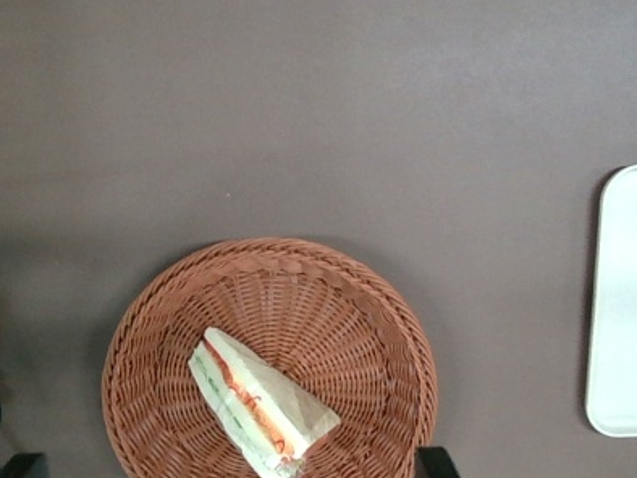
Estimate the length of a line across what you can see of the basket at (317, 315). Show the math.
Physical size ~ 29.1 cm
Edge pixels: (102, 393), (435, 393)
Size in pixels = 435 - 102 = 333 px
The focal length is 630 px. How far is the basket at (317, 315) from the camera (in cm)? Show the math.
Depth = focal length * physical size / size in pixels = 630 * 29.1 / 333 = 55.1 cm
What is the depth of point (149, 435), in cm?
58.1
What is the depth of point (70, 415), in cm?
60.4
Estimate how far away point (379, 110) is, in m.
0.550
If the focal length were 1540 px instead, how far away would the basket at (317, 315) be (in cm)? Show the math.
Depth = focal length * physical size / size in pixels = 1540 * 29.1 / 333 = 134.6 cm
